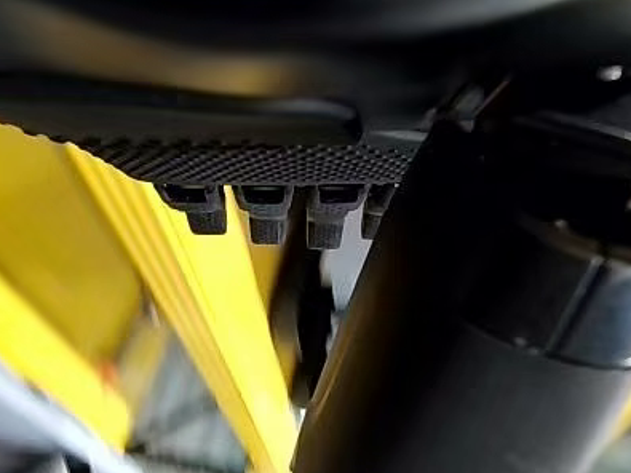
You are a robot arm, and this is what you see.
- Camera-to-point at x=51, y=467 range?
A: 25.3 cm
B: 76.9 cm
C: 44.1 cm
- C
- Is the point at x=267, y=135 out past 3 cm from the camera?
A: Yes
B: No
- A
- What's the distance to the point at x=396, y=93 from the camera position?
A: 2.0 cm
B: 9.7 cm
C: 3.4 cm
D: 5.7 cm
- D
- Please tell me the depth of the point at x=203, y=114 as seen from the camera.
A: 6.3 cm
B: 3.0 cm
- A
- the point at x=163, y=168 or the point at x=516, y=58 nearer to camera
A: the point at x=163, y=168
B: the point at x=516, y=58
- B
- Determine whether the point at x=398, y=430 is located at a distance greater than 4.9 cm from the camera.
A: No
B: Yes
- B
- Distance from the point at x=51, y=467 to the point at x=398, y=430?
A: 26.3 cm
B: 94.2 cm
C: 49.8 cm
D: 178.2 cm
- C
